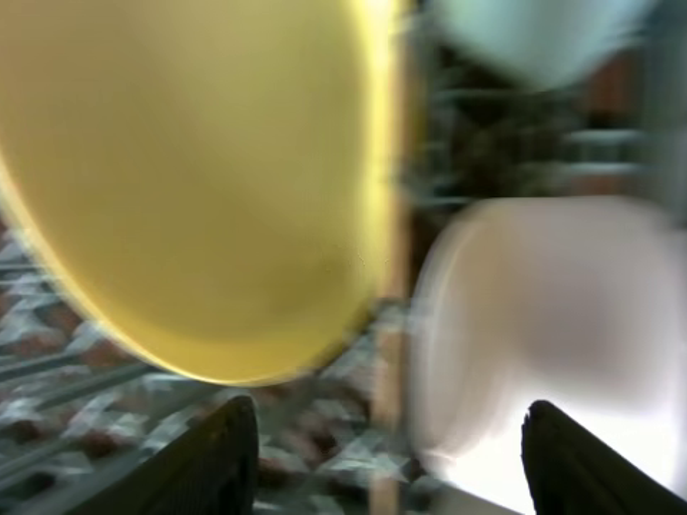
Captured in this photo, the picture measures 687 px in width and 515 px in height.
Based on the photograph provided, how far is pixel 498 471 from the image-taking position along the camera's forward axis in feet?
0.44

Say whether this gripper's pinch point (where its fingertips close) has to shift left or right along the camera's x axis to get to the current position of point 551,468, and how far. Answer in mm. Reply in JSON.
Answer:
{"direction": "right", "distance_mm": 27}

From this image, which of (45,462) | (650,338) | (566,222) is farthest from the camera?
(45,462)

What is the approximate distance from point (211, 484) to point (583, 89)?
23.1cm

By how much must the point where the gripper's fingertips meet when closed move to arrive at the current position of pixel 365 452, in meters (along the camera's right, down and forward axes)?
(0.003, 0.072, 0.156)

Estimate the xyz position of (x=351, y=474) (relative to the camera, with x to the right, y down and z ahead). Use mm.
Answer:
(5, 118, 253)

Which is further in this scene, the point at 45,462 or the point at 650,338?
the point at 45,462

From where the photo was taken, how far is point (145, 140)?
0.12m

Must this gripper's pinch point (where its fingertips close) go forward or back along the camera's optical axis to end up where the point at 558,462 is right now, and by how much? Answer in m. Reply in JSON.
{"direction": "back", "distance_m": 0.022}

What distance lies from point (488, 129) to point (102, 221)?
18.6 centimetres

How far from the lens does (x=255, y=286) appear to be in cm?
15.0

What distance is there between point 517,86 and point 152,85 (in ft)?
0.58

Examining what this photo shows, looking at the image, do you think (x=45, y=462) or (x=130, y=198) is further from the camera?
(x=45, y=462)

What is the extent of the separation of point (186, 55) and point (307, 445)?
0.674 feet

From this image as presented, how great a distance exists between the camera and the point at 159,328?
4.55 inches

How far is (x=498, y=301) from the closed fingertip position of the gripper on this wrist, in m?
0.06

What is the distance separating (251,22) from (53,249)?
0.315 ft

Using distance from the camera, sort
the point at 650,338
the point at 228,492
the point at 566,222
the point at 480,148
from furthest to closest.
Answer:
the point at 480,148 > the point at 566,222 > the point at 650,338 > the point at 228,492

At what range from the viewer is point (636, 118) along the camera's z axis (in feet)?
0.69

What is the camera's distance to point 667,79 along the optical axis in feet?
0.67

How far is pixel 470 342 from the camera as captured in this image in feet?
0.49

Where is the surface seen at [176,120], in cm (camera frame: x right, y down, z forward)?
(-4.2, -3.5, 12.4)

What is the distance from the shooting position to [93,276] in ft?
0.33

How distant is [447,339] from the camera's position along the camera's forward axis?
0.17 meters

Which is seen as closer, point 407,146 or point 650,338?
point 650,338

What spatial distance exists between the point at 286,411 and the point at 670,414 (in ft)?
0.64

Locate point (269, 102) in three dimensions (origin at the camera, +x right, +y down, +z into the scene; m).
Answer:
(-0.024, -0.053, 0.161)
